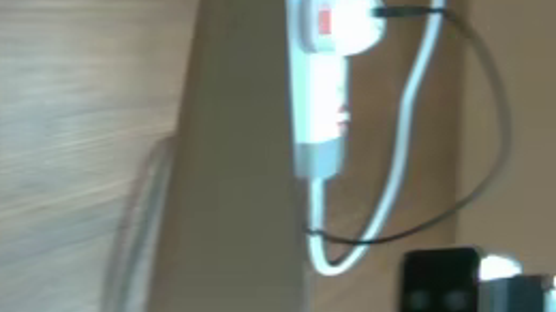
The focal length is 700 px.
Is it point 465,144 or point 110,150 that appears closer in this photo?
point 110,150

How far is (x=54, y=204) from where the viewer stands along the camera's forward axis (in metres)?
0.362

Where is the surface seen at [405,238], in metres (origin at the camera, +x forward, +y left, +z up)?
(0.777, -0.140, -0.091)

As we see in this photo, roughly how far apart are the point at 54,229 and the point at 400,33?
45.6cm

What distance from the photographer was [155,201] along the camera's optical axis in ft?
1.400

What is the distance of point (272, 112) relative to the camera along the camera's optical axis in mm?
81

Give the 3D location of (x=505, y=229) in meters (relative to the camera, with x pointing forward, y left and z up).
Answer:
(0.913, -0.295, -0.096)

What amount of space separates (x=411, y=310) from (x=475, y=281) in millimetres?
30

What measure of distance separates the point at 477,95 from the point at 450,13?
0.415 feet

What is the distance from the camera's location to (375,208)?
700mm

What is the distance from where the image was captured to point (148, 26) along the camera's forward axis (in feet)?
1.334

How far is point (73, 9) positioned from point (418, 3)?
0.467 meters

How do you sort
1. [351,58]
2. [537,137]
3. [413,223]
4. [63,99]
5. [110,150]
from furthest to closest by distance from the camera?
[537,137] > [413,223] > [351,58] > [110,150] > [63,99]

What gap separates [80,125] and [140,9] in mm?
78

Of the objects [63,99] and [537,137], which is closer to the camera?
[63,99]

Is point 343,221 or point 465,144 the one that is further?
point 465,144

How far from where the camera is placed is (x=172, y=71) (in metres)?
0.427

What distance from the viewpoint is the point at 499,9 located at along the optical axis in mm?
862

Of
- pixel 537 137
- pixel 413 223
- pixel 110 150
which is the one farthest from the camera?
pixel 537 137

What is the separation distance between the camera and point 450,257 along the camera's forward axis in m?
0.277

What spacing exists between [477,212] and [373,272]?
278mm

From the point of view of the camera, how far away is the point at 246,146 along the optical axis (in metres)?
0.077

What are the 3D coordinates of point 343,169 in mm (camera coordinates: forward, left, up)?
(633, -58, -13)
